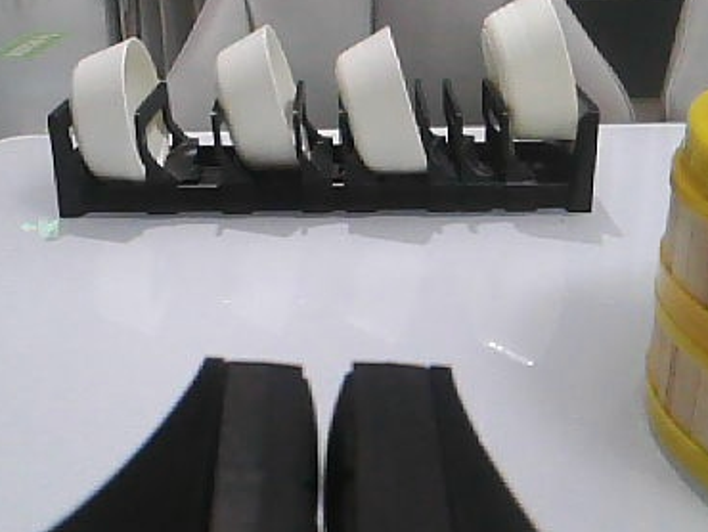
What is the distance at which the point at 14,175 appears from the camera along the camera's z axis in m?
0.788

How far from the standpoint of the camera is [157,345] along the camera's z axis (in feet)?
1.736

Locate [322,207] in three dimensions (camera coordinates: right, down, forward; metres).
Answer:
(-0.024, -0.044, 0.698)

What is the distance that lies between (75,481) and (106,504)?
357 mm

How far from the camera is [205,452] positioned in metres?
0.095

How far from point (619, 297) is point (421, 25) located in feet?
1.740

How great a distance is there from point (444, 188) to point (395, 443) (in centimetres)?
60.4

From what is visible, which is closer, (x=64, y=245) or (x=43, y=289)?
(x=43, y=289)

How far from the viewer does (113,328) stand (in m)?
0.548

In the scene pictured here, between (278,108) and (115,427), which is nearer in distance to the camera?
(115,427)

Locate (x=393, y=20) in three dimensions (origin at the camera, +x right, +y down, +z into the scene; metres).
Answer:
(0.044, -0.273, 1.031)

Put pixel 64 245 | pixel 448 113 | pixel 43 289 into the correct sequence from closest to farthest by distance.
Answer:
pixel 43 289 → pixel 64 245 → pixel 448 113

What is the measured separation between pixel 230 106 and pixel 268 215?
0.087 m

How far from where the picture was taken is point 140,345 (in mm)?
529

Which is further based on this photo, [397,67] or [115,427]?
[397,67]

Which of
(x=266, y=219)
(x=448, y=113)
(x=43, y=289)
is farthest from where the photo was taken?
(x=448, y=113)

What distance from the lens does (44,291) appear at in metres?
0.589

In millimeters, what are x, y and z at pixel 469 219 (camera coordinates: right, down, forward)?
(86, -35, 696)

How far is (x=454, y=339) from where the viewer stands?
0.533m

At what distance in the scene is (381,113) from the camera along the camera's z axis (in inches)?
26.16

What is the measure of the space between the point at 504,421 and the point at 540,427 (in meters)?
0.017

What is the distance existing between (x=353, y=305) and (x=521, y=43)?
0.237 meters

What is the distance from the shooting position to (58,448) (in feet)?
1.443
